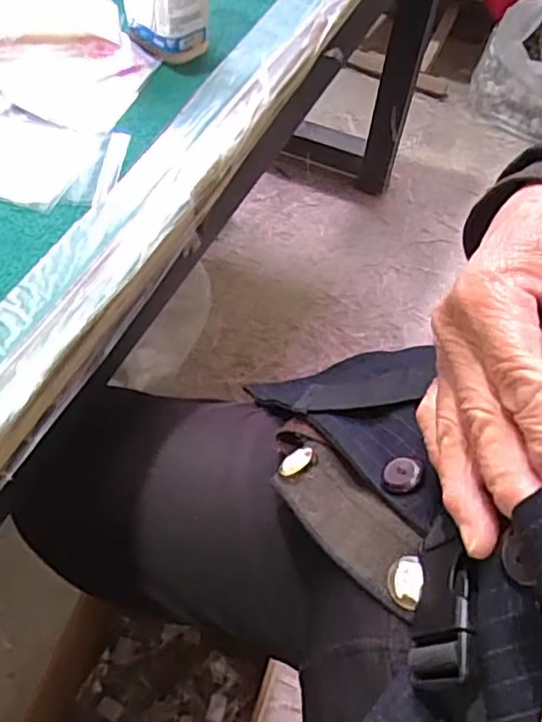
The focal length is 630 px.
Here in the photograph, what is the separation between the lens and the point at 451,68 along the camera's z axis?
1737 millimetres

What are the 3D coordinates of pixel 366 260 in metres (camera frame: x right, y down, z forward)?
(0.172, -0.183, 1.132)

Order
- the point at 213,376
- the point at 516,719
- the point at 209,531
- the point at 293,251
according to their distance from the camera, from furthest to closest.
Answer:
1. the point at 293,251
2. the point at 213,376
3. the point at 209,531
4. the point at 516,719

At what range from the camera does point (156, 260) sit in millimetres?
360

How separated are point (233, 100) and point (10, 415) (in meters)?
0.266

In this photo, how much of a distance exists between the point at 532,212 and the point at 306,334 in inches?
30.68

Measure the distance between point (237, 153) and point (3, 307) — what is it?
180 millimetres

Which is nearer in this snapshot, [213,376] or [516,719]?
[516,719]

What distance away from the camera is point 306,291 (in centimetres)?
107.9

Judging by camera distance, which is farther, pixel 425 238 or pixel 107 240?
pixel 425 238

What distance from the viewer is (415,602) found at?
27.9 cm

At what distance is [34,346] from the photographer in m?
0.305

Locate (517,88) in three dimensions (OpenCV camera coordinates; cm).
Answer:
(51.2, -56.7, 127.3)

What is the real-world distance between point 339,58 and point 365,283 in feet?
1.900

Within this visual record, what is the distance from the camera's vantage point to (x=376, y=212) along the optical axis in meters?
1.216

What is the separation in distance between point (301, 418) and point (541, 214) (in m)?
0.186

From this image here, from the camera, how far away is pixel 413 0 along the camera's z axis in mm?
872

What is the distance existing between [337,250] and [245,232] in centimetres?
17.3

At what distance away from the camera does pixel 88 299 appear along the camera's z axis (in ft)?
1.063

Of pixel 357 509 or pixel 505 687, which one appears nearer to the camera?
pixel 505 687

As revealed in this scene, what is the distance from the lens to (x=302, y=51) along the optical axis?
0.463 metres

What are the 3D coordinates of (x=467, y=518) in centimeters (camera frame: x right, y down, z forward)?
(7.1, 5.7, 23.9)

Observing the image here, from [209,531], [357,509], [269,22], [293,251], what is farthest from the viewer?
[293,251]
